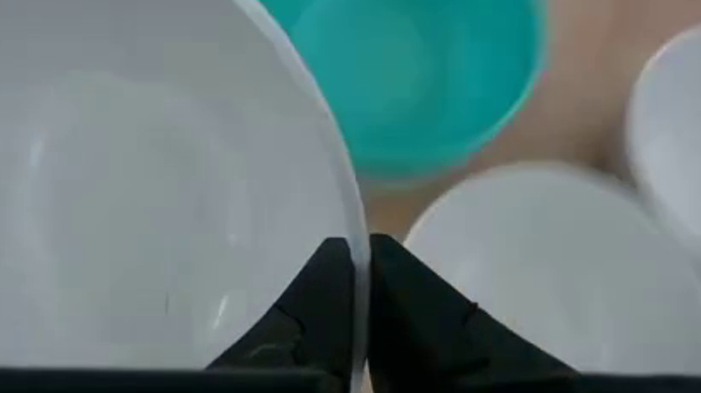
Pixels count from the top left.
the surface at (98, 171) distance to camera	13cm.
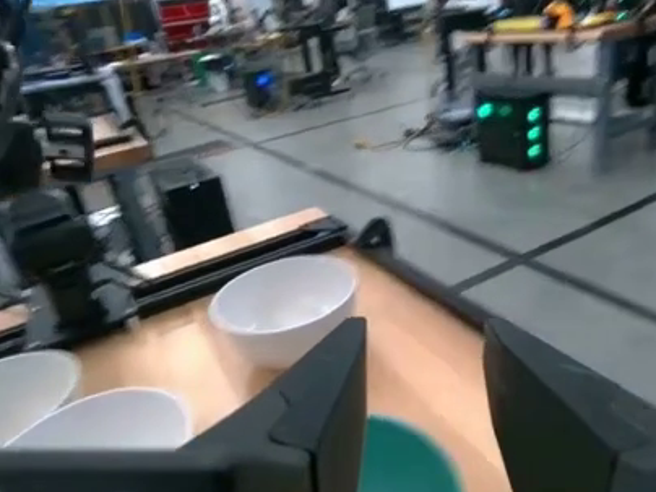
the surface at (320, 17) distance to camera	564cm.
